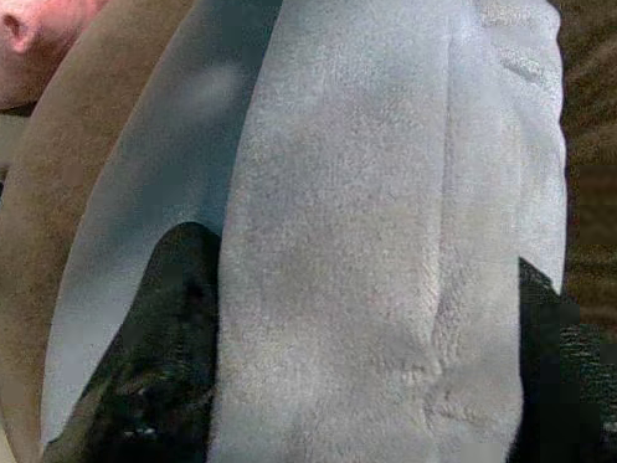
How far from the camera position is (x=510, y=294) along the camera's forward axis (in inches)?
2.58

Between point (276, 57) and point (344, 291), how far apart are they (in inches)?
1.36

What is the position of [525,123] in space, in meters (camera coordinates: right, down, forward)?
(0.042, -0.021, 0.098)

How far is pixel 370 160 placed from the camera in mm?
63

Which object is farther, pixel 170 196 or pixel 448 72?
pixel 170 196

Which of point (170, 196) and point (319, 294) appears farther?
point (170, 196)

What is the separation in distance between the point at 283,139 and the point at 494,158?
29 millimetres

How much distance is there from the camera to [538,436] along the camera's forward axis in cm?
6.1

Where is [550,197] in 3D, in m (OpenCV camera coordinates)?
(0.047, -0.006, 0.097)

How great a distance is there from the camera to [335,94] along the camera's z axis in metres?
0.066

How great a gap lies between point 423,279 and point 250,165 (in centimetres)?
2.7

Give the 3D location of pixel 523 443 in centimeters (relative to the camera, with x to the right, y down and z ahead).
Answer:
(2.7, 2.7, 6.3)

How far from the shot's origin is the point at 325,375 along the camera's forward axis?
6.0cm

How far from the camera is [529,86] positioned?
0.107 metres

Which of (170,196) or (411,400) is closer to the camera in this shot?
(411,400)

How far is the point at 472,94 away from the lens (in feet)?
0.230

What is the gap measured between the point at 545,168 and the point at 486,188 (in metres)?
0.038

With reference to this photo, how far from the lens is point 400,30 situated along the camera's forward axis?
6.9 centimetres

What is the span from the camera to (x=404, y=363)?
2.34 inches

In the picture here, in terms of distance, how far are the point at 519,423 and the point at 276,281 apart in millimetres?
35
